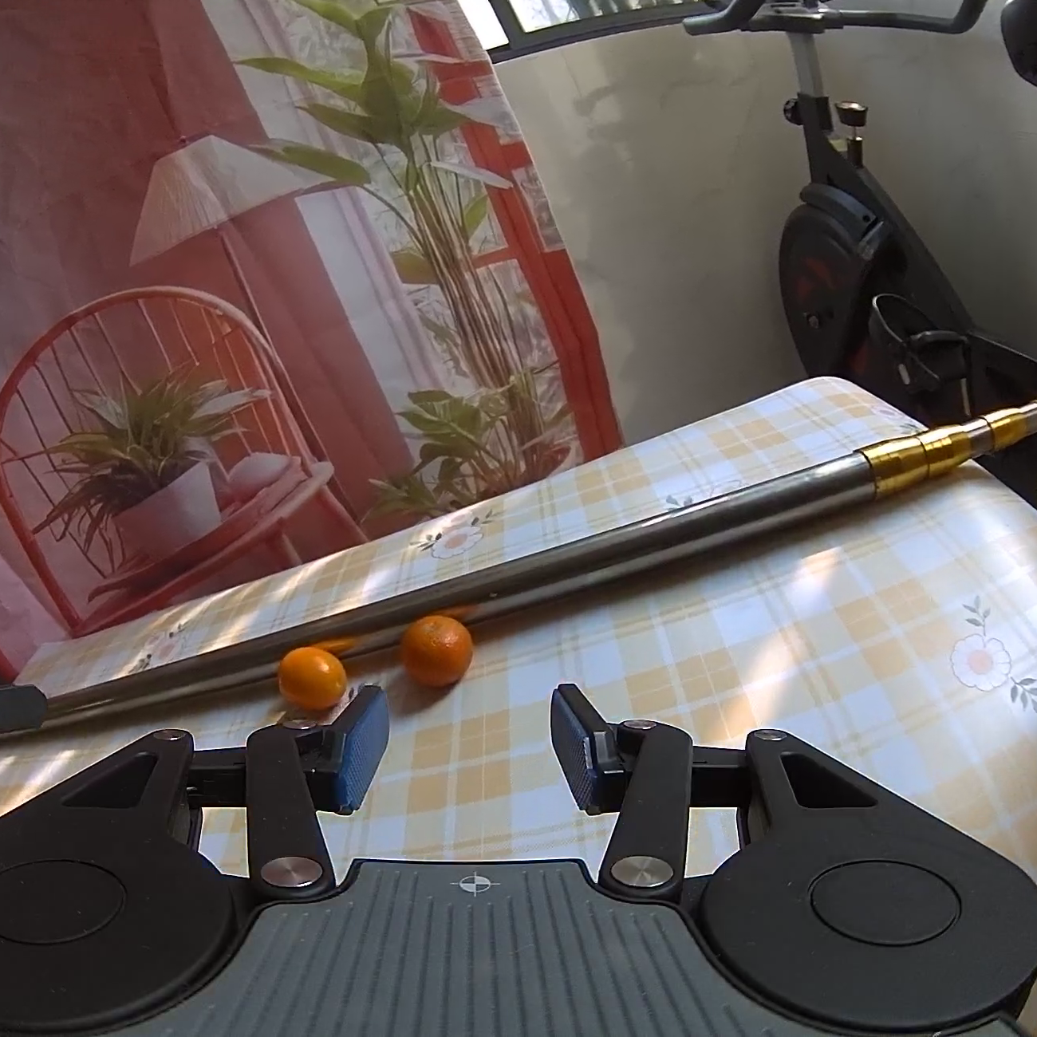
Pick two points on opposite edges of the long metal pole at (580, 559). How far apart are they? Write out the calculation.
Real span ≈ 2.7 cm
Edges: (575, 541), (590, 589)
Span in the image = sqrt((590 - 575)^2 + (589 - 541)^2) = 50 px
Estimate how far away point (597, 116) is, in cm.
99.4
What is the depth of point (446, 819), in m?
0.236
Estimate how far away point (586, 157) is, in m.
1.045
